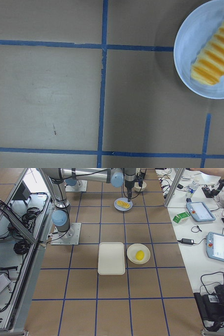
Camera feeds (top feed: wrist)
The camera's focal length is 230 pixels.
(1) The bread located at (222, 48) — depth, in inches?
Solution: 18.5 inches or so.
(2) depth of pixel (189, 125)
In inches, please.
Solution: 20.8 inches or so.
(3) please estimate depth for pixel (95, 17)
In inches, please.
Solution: Roughly 18.7 inches.
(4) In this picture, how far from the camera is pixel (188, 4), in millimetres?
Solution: Estimated at 484 millimetres.
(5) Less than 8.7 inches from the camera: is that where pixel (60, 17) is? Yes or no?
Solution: No
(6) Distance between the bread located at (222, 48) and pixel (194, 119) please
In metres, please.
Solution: Roughly 0.164 metres in a straight line.
